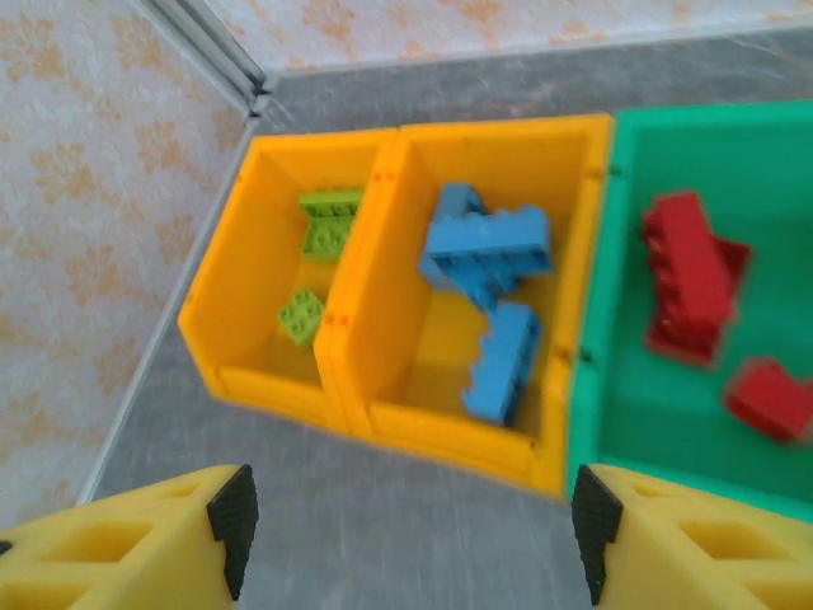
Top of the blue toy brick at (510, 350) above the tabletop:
3.6 cm
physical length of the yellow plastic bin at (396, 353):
18.1 cm
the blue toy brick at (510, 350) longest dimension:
6.4 cm
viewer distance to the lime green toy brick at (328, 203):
36.7 cm
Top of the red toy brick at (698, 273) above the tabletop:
5.8 cm
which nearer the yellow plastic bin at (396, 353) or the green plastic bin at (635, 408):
the green plastic bin
